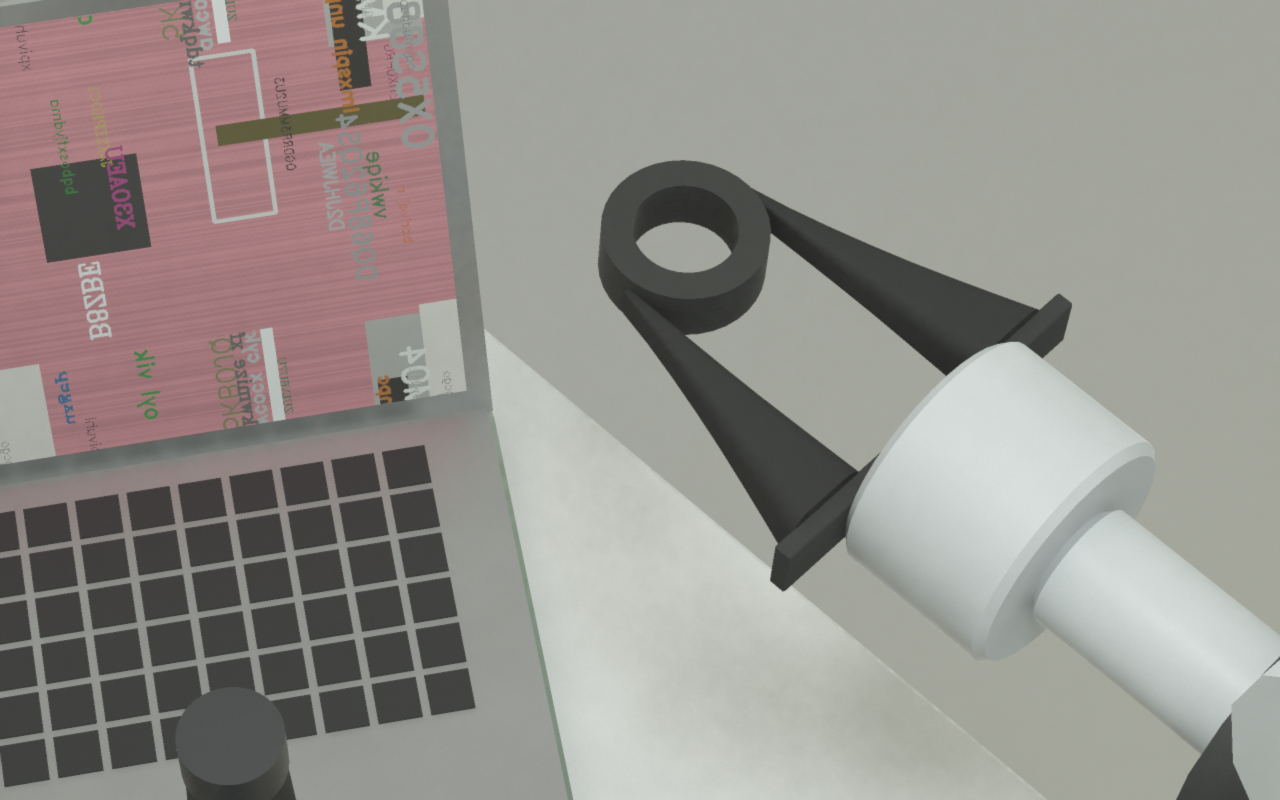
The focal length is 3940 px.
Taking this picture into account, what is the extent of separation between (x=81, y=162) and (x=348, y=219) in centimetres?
9.9

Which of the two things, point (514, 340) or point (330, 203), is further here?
point (514, 340)

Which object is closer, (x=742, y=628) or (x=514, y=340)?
(x=742, y=628)

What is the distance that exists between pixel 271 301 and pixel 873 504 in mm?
372

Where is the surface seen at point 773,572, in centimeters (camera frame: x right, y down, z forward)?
(3.8, 5.0, 113.2)

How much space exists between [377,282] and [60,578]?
0.157 metres

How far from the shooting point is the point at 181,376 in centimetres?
144.0

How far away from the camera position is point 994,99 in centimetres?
252.1

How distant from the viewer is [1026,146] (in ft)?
8.208

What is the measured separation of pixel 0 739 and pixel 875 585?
1.005m

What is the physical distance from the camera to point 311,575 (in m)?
1.432

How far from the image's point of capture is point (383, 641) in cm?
141.8

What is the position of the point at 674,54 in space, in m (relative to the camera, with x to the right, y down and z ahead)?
(0.022, -0.222, 2.537)

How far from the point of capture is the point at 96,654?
4.639ft

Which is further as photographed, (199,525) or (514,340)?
(514,340)

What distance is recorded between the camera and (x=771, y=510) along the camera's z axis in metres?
1.135

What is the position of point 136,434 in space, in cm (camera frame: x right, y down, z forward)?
(-18.5, 1.3, 145.0)

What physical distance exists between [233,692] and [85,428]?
379 millimetres

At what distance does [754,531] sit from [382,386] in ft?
2.992

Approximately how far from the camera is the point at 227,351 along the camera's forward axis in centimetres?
143.8

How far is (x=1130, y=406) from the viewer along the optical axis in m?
2.400
